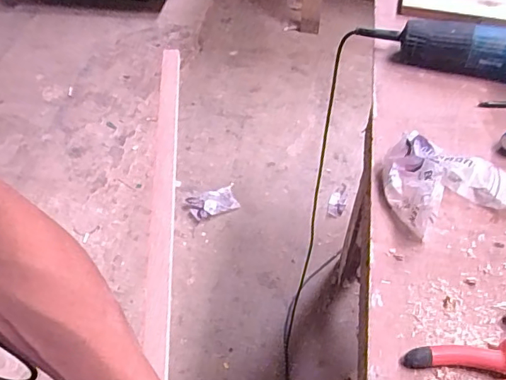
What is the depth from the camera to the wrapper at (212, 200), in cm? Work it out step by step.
Opposite edges: (186, 210), (235, 196)
Real span across the line of sight: about 17.5 cm
Span in the image = sqrt((235 - 186)^2 + (210 - 196)^2) = 51 px
Focal length: about 490 px
Distance from the camera = focal length * real span / span in the image = 490 * 17.5 / 51 = 168.1 cm
